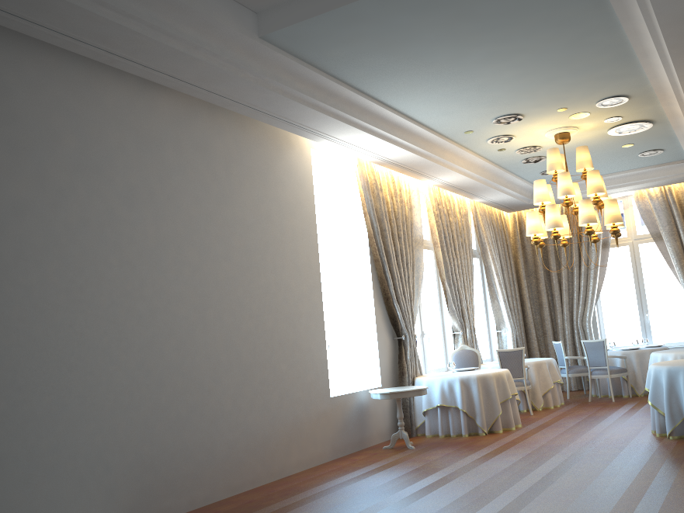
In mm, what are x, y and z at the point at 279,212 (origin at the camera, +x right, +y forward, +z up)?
(-760, 8457, 544)

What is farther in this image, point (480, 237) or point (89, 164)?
point (480, 237)

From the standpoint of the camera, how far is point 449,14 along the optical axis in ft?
20.5

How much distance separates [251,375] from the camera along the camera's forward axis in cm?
759

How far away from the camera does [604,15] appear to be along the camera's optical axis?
6.51 meters

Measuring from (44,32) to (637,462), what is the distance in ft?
21.9

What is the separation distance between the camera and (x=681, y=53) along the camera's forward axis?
6.94m

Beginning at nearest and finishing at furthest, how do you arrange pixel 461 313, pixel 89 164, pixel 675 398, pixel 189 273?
pixel 89 164, pixel 189 273, pixel 675 398, pixel 461 313

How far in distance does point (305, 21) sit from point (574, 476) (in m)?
4.91

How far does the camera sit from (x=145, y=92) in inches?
268

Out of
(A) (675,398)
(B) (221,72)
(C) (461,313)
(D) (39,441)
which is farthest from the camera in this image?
(C) (461,313)

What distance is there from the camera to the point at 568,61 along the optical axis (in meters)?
7.59

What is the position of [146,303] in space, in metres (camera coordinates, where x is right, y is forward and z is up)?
(-1.81, 6.45, -0.44)

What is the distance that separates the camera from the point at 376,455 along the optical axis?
8753 mm

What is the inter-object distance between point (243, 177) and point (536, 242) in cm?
459

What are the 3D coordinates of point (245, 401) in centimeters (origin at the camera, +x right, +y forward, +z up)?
(-103, 745, -155)

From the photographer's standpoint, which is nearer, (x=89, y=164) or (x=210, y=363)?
(x=89, y=164)

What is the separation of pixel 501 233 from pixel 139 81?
32.7 feet

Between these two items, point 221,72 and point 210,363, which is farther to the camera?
point 210,363

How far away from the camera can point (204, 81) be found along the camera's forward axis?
6.71m

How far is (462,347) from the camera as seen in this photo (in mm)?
11607

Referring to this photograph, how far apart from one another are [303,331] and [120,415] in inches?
115

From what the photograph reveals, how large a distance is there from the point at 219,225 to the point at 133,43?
7.42 feet
